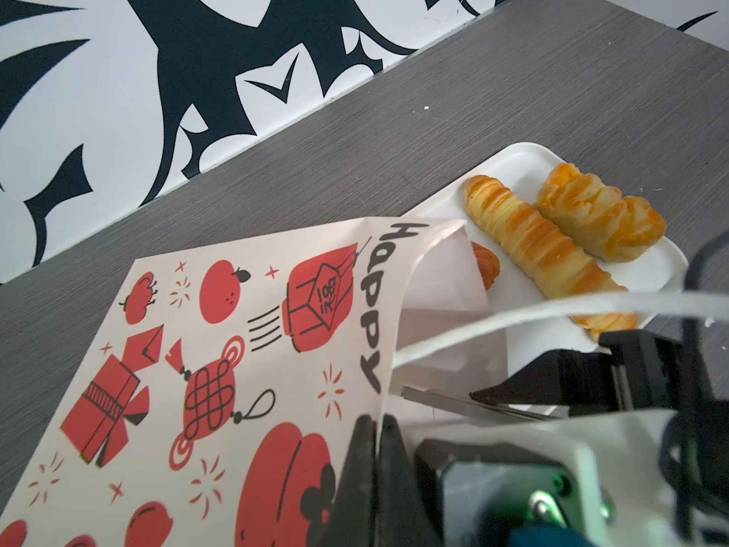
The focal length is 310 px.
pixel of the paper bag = (208, 354)
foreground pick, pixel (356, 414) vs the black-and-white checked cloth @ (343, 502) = not visible
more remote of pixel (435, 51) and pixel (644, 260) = pixel (435, 51)
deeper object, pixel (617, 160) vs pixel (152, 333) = pixel (617, 160)
